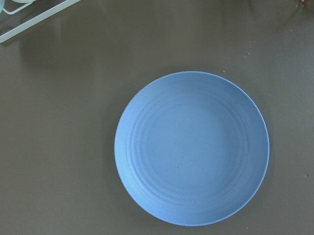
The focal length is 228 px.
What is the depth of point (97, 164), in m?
0.363
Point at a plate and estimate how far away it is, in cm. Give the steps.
Pixel: (191, 149)
Edge pixels: (114, 148), (269, 148)
Size in the image = 269 - 114 = 155 px
Physical size ≈ 23.0 cm
Distance = focal length × physical size / size in the image = 228 × 23.0 / 155 = 33.8 cm
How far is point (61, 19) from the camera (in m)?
0.369
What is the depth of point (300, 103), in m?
0.360
